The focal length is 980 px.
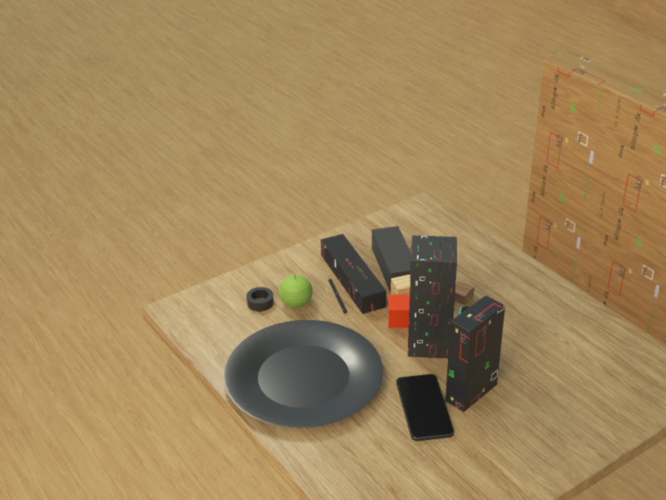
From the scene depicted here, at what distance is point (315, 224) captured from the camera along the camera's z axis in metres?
3.51

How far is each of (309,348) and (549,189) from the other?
1.52m

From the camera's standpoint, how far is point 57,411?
2.76 meters

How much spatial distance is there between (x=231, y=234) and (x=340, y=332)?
1789 millimetres

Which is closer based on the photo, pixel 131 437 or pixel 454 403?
pixel 454 403

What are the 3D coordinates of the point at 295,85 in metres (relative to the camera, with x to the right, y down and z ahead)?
(-0.168, -0.745, 4.442)

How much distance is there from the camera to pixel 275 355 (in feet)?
5.56

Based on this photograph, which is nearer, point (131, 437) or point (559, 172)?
point (131, 437)

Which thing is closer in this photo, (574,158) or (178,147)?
(574,158)

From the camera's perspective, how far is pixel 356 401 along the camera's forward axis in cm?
158.7

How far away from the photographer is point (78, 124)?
4.17 m

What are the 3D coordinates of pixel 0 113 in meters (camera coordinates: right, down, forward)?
(-1.447, -0.592, 4.268)

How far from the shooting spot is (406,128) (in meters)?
4.08

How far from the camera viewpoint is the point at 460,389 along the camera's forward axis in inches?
61.38

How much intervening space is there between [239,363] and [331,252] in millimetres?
324

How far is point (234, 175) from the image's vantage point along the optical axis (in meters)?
3.80

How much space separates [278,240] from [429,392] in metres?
1.88

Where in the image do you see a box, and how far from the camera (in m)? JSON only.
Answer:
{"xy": [431, 295], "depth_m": 1.611}
